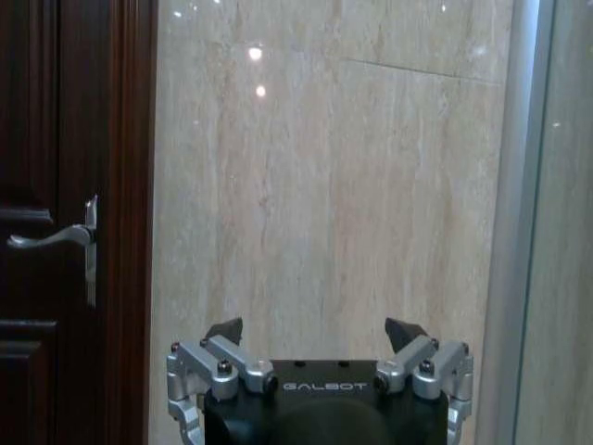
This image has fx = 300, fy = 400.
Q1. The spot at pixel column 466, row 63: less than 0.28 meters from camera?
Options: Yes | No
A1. No

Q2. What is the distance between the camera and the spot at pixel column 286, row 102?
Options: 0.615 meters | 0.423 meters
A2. 0.423 meters

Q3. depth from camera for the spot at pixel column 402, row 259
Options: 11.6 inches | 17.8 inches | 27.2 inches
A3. 17.8 inches

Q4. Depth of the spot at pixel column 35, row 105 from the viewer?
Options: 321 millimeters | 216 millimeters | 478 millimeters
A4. 478 millimeters

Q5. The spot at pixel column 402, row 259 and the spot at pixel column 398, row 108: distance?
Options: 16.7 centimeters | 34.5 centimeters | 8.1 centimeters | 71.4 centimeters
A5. 16.7 centimeters

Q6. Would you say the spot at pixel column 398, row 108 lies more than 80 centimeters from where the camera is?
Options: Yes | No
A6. No

